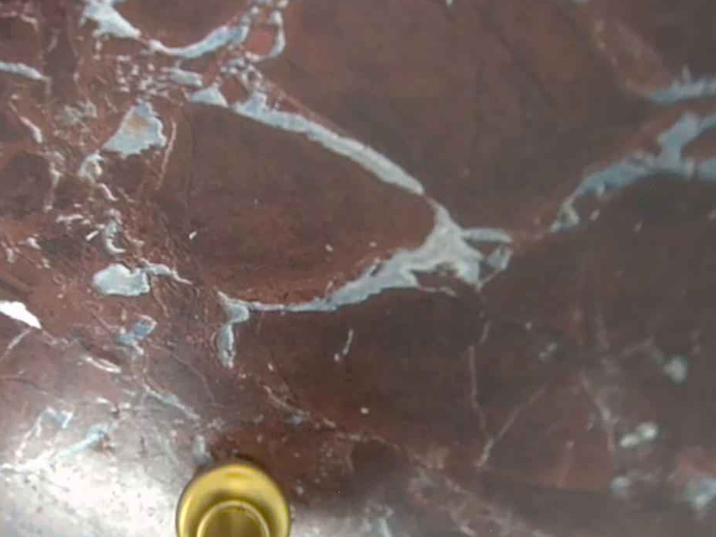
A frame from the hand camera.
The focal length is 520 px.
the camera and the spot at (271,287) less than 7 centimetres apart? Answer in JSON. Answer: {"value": false}
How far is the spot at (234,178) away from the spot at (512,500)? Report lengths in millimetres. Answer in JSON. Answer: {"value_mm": 92}
